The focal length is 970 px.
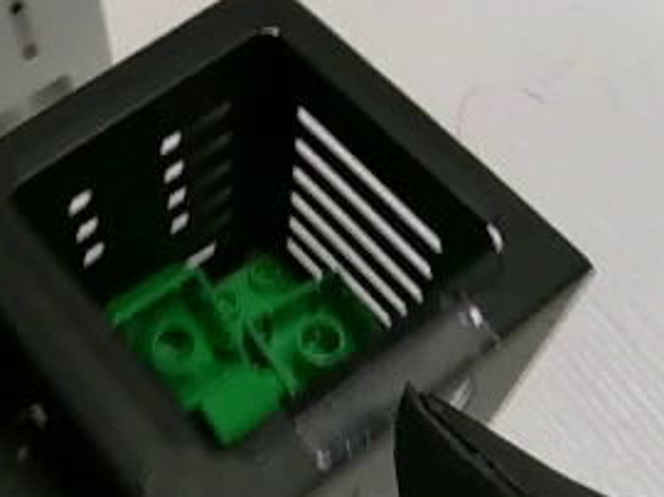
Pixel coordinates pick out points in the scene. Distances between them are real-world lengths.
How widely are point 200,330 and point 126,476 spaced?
8.5cm

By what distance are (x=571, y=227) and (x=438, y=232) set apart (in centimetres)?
15.5

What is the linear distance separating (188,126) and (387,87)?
1.93 inches

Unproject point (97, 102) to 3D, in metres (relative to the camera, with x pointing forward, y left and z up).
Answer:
(0.218, 0.054, 0.034)

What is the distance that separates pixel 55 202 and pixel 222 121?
0.162ft

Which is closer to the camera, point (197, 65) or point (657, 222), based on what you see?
point (197, 65)

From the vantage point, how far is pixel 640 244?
365 mm

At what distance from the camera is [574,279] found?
0.673 ft

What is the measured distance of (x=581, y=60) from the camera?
406 millimetres

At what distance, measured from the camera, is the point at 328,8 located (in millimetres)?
412

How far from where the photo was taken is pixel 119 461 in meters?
0.176

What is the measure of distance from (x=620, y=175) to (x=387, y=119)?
7.23 inches

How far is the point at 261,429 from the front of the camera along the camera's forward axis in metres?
0.182

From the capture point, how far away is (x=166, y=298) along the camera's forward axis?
25.6 cm

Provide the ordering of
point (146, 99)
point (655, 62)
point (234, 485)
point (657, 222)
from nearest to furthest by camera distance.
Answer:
point (234, 485), point (146, 99), point (657, 222), point (655, 62)

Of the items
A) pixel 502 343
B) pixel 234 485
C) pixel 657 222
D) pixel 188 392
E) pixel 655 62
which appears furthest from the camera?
pixel 655 62

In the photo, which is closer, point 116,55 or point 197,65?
point 197,65

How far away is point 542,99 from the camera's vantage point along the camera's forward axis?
395 mm

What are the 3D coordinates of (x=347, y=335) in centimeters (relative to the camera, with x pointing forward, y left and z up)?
(27.6, -0.4, -2.5)

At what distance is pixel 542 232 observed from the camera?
20.9cm

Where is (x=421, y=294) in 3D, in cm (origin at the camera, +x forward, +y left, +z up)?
(24.8, -2.2, -1.2)
